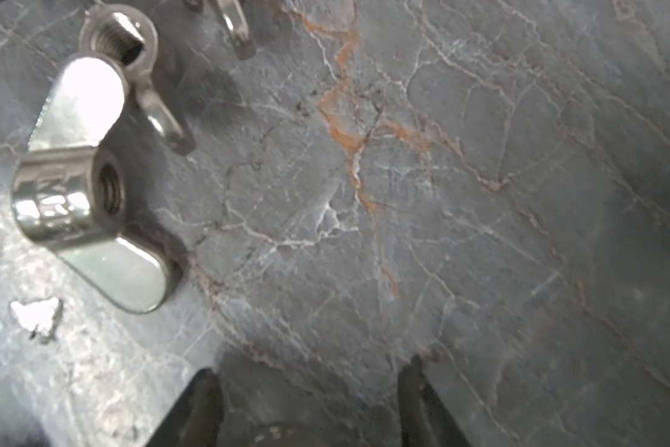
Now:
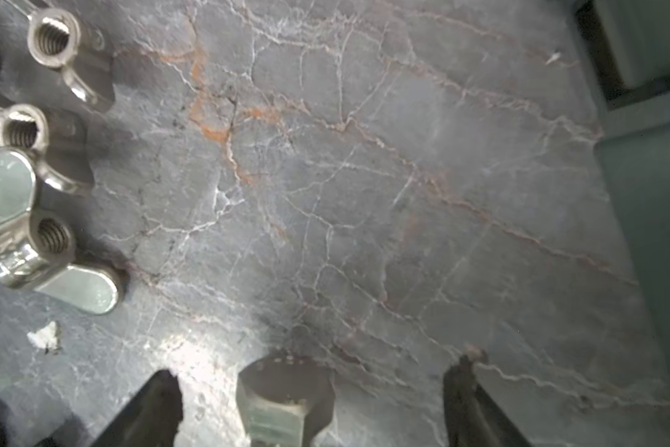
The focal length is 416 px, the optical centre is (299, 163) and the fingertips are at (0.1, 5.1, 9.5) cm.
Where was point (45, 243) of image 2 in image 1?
[102, 196]
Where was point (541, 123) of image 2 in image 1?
out of view
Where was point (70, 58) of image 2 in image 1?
out of view
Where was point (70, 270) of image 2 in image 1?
[119, 243]
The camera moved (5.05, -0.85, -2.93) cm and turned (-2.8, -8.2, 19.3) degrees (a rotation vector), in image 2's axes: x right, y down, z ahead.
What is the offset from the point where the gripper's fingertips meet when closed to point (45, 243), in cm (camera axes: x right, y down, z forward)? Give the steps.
Same point in image 1: (102, 196)
Lens distortion: small
With the camera's turn undone = (102, 196) rotated by (2.8, 8.2, -19.3) degrees = (188, 225)
Shift in x = 188 − 45 = 143 px
Pixels from centre = 188 − 299 = -111 px
Depth = (focal length × move right − pixels from centre × move ahead) ÷ shift = (416 × 5.05 − (-111) × (-2.93)) ÷ 143 = (2100.8 − 325.23) ÷ 143 = 1775.57 ÷ 143 = 12.4 cm
Right of the camera ≈ -7.6 cm
Down from the camera ≈ 2.2 cm
Offset = (right, down, depth) − fingertips = (-7.6, 2.2, 12.4) − (0.1, 5.1, 9.5) = (-7.7, -2.9, 2.9) cm
Between the fingers? no
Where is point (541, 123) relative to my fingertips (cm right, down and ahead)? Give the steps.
Same point in image 1: out of view, so can't triangulate
Estimated depth ≈ 12.1 cm
Right of the camera = (x − centre x) × depth ÷ focal length = (541 − 299) × 12.1 ÷ 416 = 7.0 cm
Down from the camera = (y − centre y) × depth ÷ focal length = (123 − 163) × 12.1 ÷ 416 = -1.2 cm
Offset = (right, down, depth) − fingertips = (7.0, -1.2, 12.1) − (0.1, 5.1, 9.5) = (6.9, -6.3, 2.6) cm
Between the fingers? no
